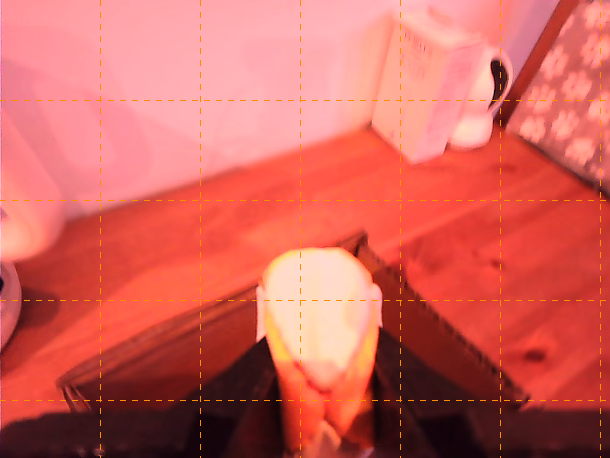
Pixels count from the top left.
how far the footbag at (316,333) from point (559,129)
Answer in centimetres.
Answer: 59.6
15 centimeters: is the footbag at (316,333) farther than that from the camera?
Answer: No
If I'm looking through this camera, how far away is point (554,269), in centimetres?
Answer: 44.4
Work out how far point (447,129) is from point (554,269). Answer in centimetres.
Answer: 20.0
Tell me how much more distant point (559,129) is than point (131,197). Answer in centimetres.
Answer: 9.9
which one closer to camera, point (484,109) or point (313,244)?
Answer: point (313,244)
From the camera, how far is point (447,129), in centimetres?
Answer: 52.5
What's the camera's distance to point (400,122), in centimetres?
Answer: 53.3
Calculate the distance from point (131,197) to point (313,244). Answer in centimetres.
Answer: 20.4
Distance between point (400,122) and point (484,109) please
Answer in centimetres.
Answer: 9.9
